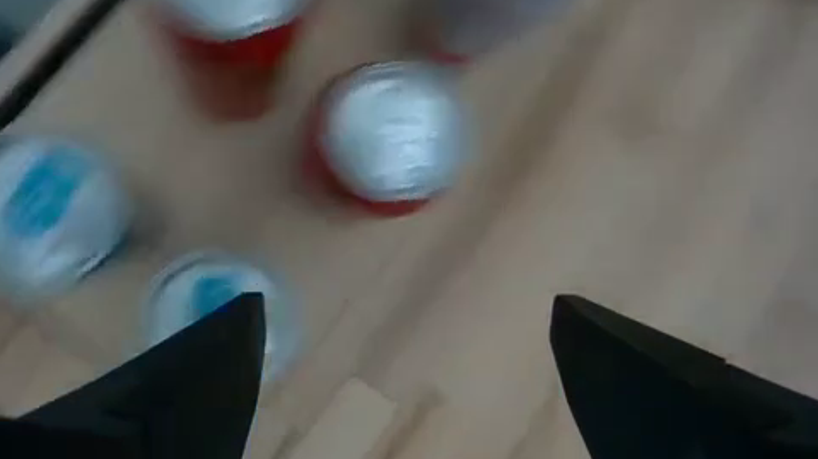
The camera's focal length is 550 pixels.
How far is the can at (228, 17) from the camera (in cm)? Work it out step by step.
Physical span ≈ 5.1 cm
Edges: (159, 17), (301, 17)
Apparent span = 301 − 159 = 142 px
Distance = focal length × physical span / apparent span = 550 × 5.1 / 142 = 19.8 cm
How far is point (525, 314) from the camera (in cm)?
40.7
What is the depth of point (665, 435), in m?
0.075
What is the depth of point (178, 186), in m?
0.307
